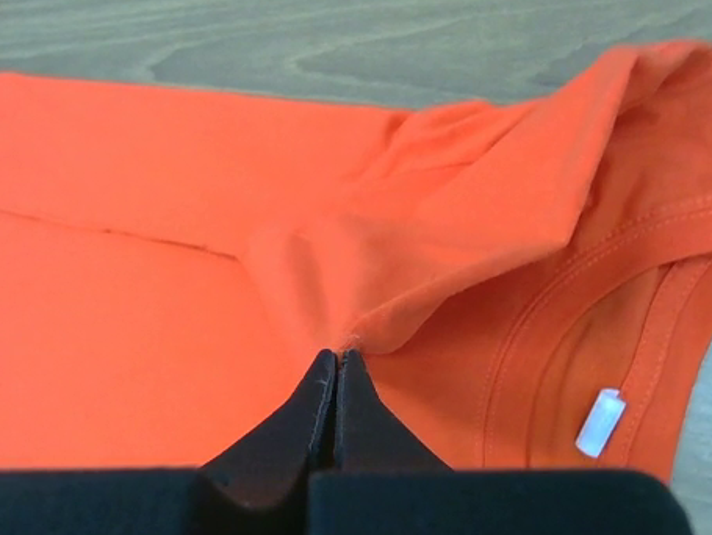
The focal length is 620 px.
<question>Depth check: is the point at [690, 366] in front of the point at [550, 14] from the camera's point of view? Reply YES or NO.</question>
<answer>YES</answer>
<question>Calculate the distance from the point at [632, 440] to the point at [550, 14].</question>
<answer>0.204 m</answer>
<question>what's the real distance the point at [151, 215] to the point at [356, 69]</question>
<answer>0.147 m</answer>
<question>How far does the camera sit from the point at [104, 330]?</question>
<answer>0.365 m</answer>
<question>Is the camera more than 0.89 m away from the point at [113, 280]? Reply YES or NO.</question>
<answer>NO</answer>
